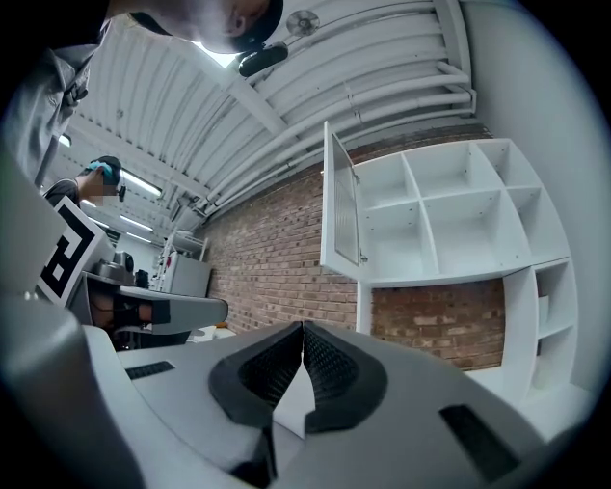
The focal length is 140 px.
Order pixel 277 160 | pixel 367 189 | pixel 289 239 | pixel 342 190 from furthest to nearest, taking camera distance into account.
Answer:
pixel 277 160, pixel 289 239, pixel 367 189, pixel 342 190

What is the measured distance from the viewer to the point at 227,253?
73.21 inches

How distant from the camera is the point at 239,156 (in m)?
1.807

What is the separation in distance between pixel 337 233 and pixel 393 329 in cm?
66.5

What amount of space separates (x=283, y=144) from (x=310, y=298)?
1596mm

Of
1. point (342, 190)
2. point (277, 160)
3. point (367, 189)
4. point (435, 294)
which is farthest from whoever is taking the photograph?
point (277, 160)

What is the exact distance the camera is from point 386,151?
3.472 ft

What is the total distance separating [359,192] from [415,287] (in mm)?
603

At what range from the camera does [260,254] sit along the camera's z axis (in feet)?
4.755

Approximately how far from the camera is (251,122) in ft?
4.462

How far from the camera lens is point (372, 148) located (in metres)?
1.163

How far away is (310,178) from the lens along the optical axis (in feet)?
4.752

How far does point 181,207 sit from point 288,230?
9.079ft

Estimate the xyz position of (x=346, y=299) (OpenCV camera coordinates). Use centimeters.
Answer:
(25.4, 34.0, 84.8)

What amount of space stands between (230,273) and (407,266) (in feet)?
5.807

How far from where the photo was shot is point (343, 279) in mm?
904

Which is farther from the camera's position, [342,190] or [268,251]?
[268,251]

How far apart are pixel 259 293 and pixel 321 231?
789 mm

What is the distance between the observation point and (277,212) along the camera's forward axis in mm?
1542

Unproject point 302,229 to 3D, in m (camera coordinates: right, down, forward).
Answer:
(-0.029, -0.134, 1.253)

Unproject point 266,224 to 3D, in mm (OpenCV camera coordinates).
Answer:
(-433, -226, 1578)

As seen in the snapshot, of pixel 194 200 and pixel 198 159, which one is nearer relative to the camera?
pixel 198 159

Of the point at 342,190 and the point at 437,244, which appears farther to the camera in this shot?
the point at 437,244
